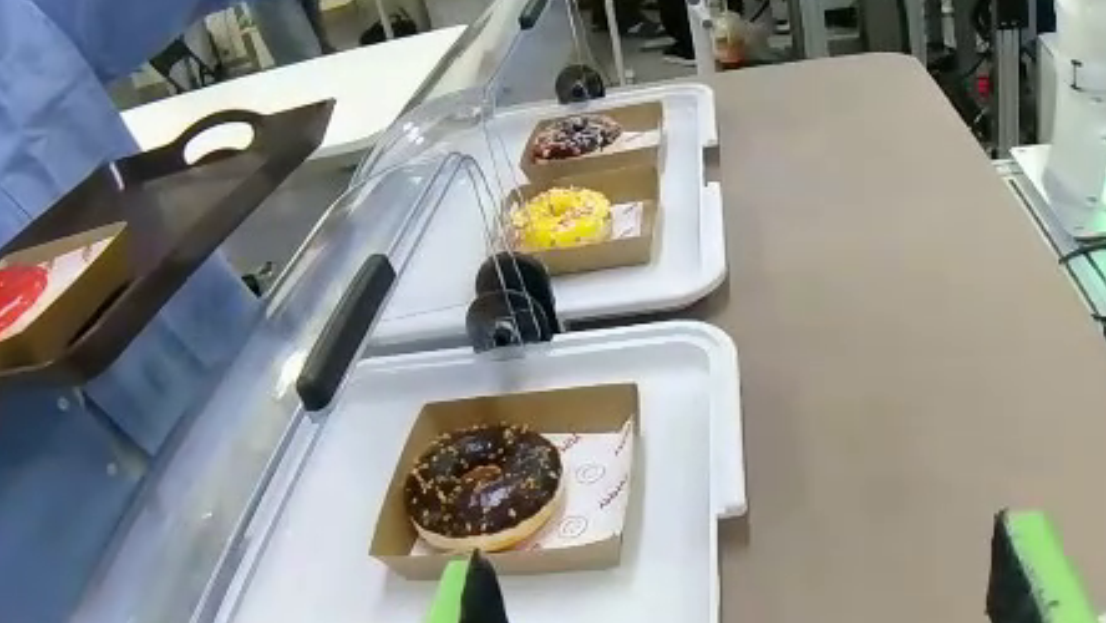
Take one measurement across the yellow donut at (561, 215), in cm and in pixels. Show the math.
True size ≈ 8.4 cm
Opposite edges: (511, 224), (609, 210)
Size in the image = sqrt((609 - 511)^2 + (224 - 210)^2) = 99 px
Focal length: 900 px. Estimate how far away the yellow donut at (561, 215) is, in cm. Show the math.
Distance = focal length * true size / size in the image = 900 * 8.4 / 99 = 76.4 cm
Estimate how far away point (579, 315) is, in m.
0.646
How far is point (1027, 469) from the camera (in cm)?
47.6
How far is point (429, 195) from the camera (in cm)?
47.1
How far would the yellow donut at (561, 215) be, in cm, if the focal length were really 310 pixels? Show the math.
Distance = focal length * true size / size in the image = 310 * 8.4 / 99 = 26.3 cm
